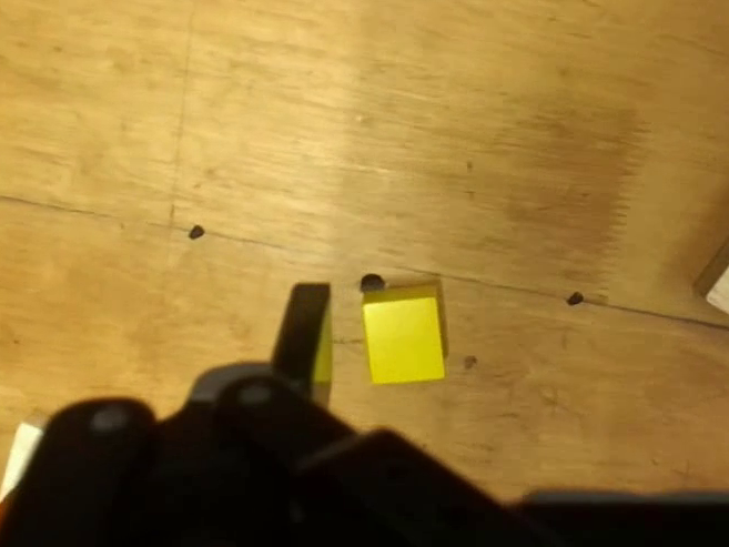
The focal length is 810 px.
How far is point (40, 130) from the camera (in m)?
0.303
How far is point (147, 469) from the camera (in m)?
0.102
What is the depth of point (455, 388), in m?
0.318
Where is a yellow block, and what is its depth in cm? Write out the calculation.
Position in the image: (403, 342)
Edges: (399, 288), (408, 381)
Apparent size = sqrt((408 - 399)^2 + (381 - 288)^2) = 93 px
True size: about 3.5 cm
Distance from the camera = focal length * true size / apparent size = 810 * 3.5 / 93 = 30.5 cm
